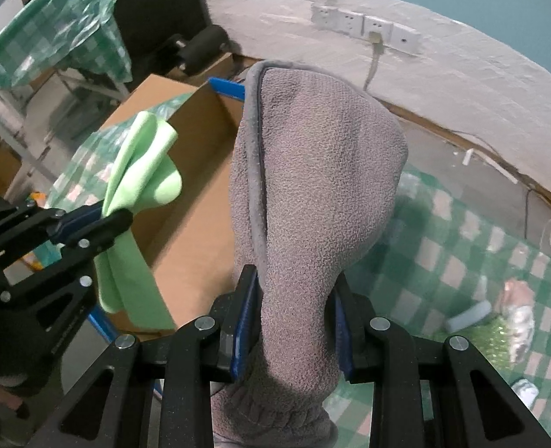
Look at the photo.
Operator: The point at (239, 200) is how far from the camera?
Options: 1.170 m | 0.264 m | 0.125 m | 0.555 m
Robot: 0.125 m
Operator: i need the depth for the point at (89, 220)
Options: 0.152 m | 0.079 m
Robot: 0.152 m
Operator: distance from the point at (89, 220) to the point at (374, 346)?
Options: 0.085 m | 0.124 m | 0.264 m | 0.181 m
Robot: 0.181 m
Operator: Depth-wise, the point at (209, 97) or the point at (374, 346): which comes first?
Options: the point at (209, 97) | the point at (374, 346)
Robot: the point at (374, 346)
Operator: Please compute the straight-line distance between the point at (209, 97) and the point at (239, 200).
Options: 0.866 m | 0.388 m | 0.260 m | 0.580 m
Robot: 0.260 m
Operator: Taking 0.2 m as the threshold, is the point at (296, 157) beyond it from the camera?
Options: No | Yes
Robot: No
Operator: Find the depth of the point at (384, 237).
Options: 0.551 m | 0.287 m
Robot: 0.287 m
